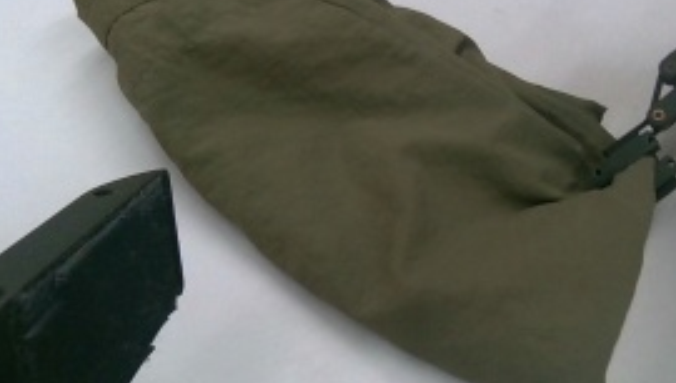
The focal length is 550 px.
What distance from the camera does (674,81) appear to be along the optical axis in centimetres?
23.7

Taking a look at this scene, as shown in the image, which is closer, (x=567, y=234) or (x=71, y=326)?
(x=71, y=326)

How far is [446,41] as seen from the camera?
269mm

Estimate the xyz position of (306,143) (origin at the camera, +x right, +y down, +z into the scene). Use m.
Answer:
(-0.013, -0.021, 0.244)

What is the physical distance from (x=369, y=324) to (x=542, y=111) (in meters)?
0.133

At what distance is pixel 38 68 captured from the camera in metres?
0.295

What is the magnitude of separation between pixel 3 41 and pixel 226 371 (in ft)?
0.726

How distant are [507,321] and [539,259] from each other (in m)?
0.032

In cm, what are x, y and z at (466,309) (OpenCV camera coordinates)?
(4.8, 4.4, 20.0)

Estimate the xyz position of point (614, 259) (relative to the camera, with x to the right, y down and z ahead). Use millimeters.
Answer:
(113, 28, 212)

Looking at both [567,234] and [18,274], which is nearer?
[18,274]

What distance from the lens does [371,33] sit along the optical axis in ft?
0.868

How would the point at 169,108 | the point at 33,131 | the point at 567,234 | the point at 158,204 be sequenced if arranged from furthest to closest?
the point at 33,131
the point at 169,108
the point at 567,234
the point at 158,204

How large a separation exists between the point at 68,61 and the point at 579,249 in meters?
0.272

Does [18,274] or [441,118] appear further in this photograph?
[441,118]

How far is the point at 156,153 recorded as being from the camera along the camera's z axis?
0.269 m

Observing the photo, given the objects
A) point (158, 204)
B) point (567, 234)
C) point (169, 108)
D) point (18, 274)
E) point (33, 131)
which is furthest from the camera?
point (33, 131)

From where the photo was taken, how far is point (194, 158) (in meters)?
0.236

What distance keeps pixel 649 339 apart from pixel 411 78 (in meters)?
0.158

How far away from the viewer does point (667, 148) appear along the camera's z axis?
0.288 m

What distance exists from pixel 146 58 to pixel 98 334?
0.642ft

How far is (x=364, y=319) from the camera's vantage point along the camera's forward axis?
0.700 ft

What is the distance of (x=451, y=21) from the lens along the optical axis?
337 millimetres
